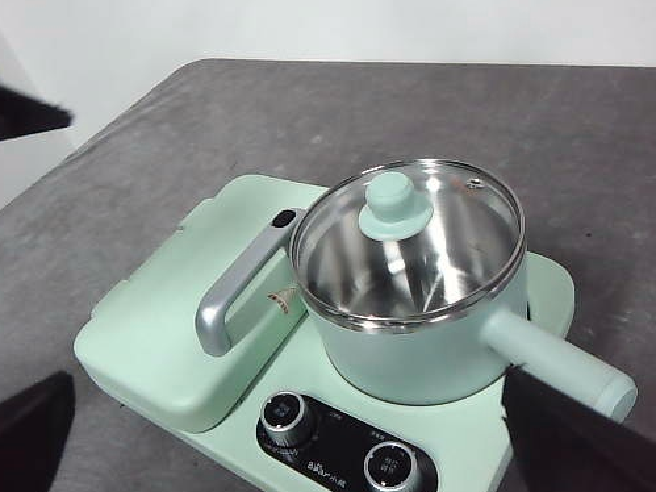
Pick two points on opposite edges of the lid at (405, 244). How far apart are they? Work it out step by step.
Physical size ≈ 15.4 cm
Edges: (297, 279), (521, 208)
Size in the image = √((521 − 297)² + (279 − 208)²) = 235 px
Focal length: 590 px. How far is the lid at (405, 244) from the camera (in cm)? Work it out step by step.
Distance from the camera = focal length × physical size ÷ size in the image = 590 × 15.4 ÷ 235 = 38.7 cm
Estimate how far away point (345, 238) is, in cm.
43.7
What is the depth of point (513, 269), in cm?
35.5
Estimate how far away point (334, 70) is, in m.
0.931
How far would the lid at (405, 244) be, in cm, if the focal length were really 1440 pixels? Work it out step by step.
Distance from the camera = focal length × physical size ÷ size in the image = 1440 × 15.4 ÷ 235 = 94.4 cm
